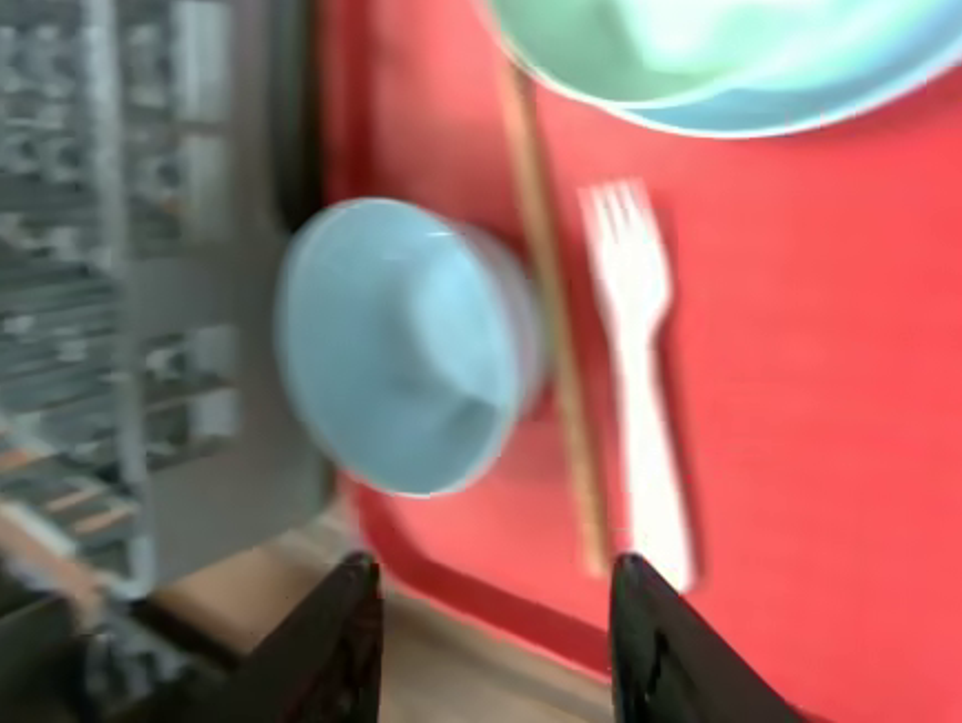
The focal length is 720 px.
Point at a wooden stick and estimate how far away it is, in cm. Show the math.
Position in the image: (517, 92)
Opposite edges: (511, 62), (600, 575)
Size in pixels = √((600 - 511)² + (575 - 62)²) = 521 px
Physical size ≈ 21.1 cm
Depth = focal length · physical size / size in pixels = 720 · 21.1 / 521 = 29.2 cm
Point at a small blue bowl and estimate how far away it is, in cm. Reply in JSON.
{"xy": [408, 322], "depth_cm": 33.2}
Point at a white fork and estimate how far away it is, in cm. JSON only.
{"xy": [626, 256], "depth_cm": 26.5}
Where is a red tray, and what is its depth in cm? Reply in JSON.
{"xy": [936, 344], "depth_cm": 21.9}
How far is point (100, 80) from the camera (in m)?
0.261
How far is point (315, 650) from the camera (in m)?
0.066
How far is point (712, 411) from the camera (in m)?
0.263
